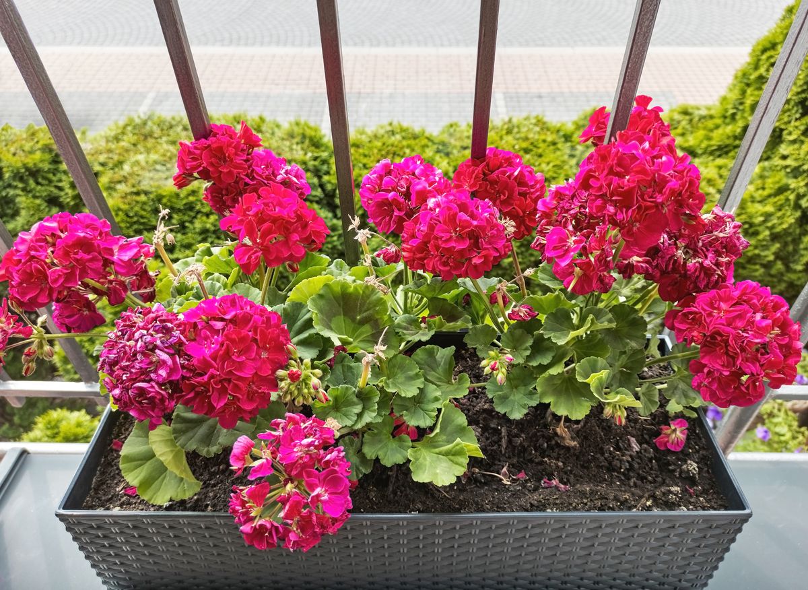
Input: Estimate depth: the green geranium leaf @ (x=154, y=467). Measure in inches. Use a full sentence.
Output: The green geranium leaf @ (x=154, y=467) lies at roughly 29.4 inches from the camera.
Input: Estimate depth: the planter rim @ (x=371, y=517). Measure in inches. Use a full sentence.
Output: The planter rim @ (x=371, y=517) lies at roughly 28.6 inches from the camera.
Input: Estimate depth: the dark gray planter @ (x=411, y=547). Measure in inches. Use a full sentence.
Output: The dark gray planter @ (x=411, y=547) lies at roughly 29.7 inches from the camera.
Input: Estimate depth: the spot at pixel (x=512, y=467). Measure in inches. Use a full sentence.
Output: The spot at pixel (x=512, y=467) lies at roughly 31.5 inches from the camera.
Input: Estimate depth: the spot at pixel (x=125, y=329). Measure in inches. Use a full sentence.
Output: The spot at pixel (x=125, y=329) lies at roughly 26.1 inches from the camera.
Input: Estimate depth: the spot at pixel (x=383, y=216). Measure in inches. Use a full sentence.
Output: The spot at pixel (x=383, y=216) lies at roughly 30.4 inches from the camera.
